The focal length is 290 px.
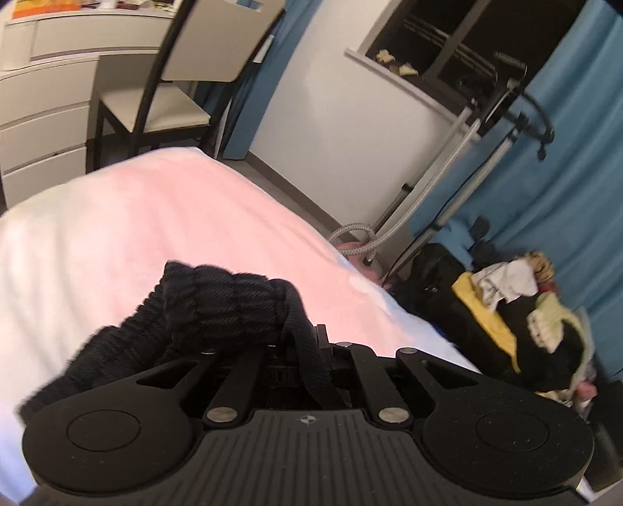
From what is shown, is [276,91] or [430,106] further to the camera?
[276,91]

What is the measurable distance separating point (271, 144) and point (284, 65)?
0.450 metres

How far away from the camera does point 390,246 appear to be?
47.34 inches

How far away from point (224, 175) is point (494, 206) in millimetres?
1165

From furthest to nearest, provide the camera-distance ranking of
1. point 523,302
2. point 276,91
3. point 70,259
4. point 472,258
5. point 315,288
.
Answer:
point 276,91 → point 472,258 → point 523,302 → point 315,288 → point 70,259

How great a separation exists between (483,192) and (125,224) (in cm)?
123.4

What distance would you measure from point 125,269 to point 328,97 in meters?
1.338

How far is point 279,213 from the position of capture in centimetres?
32.9

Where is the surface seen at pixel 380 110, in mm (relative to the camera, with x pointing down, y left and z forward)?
(-680, -327, 1167)

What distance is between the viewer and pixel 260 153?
1.569 meters

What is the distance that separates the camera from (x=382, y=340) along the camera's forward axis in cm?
28.7

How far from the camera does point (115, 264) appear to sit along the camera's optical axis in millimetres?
203

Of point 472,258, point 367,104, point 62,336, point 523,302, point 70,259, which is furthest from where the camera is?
point 367,104

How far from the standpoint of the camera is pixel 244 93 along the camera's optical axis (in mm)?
1304

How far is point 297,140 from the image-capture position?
4.675 ft

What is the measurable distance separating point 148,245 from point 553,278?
139.6cm

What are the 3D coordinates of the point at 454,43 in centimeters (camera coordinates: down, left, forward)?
(-99.1, -66.8, 92.8)

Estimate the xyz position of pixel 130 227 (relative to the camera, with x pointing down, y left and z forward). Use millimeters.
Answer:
(-30, 160, 228)

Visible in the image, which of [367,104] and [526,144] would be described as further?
[367,104]

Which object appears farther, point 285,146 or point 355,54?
point 285,146

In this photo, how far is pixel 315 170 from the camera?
1444 mm

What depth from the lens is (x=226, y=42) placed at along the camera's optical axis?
637mm

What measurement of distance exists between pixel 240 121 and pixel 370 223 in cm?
87.0
